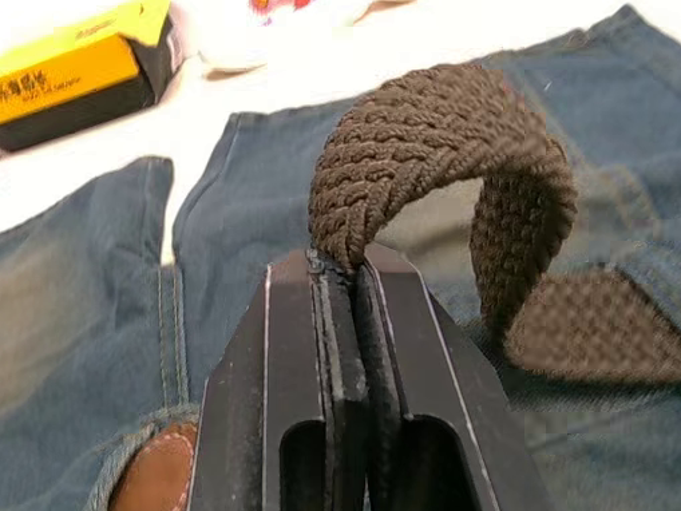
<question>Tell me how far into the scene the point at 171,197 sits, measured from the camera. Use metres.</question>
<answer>The depth is 0.351 m.</answer>
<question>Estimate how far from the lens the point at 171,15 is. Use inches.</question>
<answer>Around 22.6 in.</answer>
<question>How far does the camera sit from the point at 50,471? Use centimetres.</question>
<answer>The camera is 18.6 cm from the point at 50,471.</answer>
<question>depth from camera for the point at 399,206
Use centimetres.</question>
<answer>It's 8.2 cm away.</answer>
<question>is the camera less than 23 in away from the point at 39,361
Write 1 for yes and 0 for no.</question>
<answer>1</answer>
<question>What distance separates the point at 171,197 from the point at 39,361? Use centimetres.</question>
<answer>Somewhere around 14.3 cm.</answer>
